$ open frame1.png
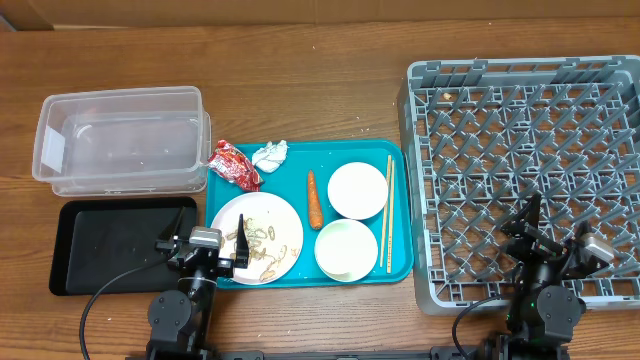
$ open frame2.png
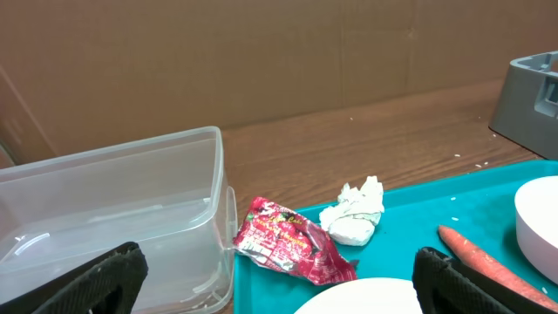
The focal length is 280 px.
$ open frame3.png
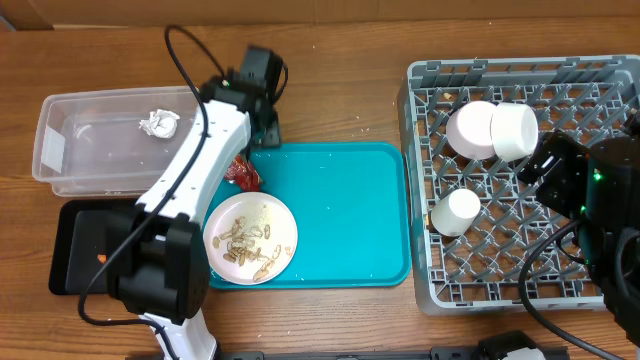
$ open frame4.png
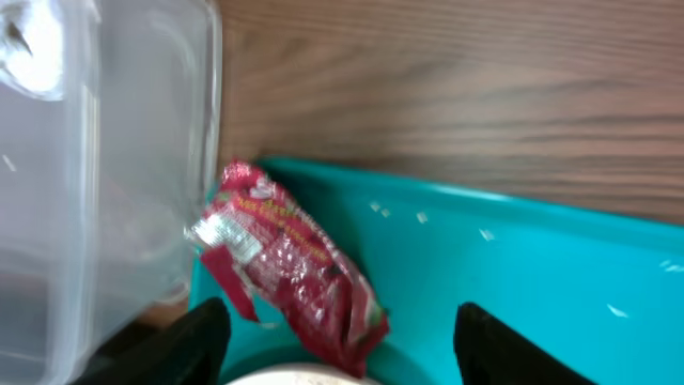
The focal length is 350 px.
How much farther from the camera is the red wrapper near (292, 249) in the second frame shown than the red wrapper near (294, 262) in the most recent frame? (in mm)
92
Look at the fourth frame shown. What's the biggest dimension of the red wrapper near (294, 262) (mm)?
119
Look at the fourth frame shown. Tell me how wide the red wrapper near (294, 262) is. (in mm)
63
